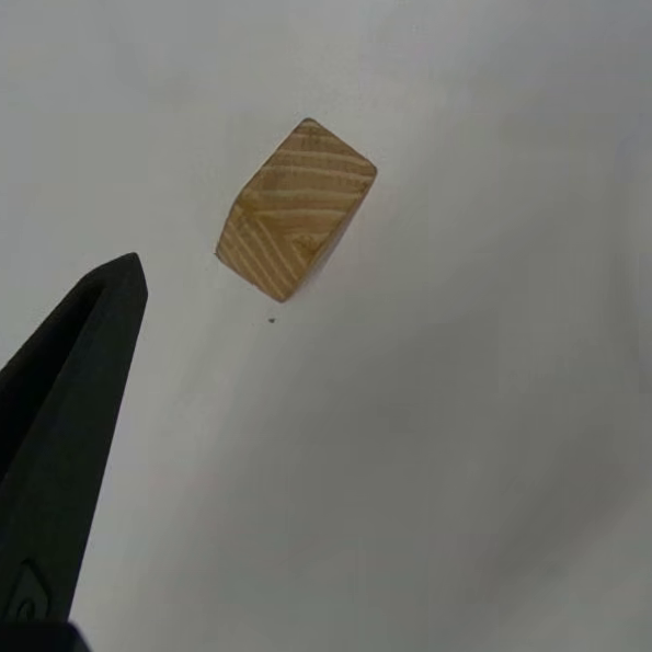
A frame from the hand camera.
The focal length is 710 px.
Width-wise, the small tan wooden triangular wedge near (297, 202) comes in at 0.026 m.
